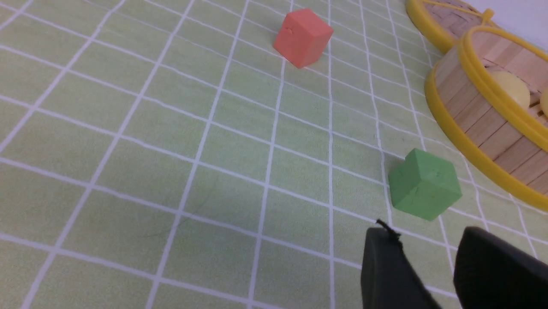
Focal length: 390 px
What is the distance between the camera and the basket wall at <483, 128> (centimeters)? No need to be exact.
37 cm
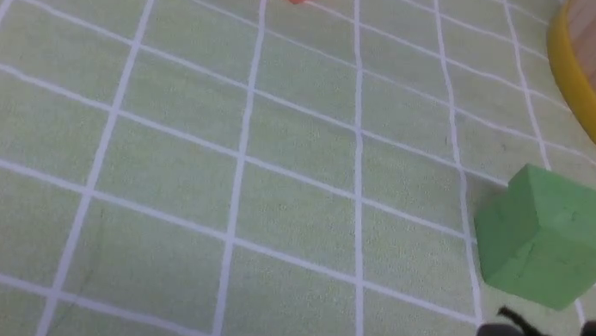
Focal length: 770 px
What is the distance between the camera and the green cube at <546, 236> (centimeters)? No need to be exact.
28 cm
